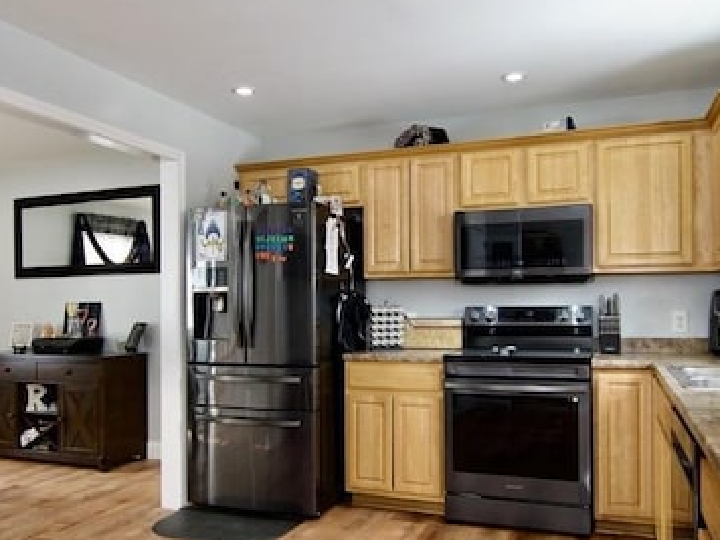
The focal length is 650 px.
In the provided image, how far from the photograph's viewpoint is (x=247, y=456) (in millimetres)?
3641

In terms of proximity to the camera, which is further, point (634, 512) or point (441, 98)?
point (441, 98)

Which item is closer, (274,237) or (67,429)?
(274,237)

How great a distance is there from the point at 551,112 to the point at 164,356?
2.84 meters

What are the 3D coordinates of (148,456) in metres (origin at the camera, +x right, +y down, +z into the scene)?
(-1.69, 1.49, 5.14)

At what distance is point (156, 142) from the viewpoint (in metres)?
3.79

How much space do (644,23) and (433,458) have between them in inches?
92.8

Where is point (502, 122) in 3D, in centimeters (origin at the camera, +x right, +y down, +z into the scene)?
(93, -95, 427)

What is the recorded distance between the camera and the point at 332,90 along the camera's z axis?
12.6ft

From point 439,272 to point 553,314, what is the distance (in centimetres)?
72

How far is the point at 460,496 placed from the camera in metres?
3.40

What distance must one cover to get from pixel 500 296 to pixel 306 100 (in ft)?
5.56

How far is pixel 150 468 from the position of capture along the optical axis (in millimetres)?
4795

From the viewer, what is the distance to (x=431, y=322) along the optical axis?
161 inches

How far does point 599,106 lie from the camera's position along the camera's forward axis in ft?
13.3

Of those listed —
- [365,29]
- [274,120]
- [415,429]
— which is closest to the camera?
[365,29]

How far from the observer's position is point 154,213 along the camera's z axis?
5.37 m

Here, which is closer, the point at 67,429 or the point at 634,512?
the point at 634,512

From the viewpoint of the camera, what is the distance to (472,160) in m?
3.90

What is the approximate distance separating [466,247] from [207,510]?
2.14 m

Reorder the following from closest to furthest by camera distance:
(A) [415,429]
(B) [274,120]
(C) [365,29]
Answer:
(C) [365,29] < (A) [415,429] < (B) [274,120]

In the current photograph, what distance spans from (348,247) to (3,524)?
2490 mm

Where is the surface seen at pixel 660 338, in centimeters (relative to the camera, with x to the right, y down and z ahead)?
(175, 40, 374)
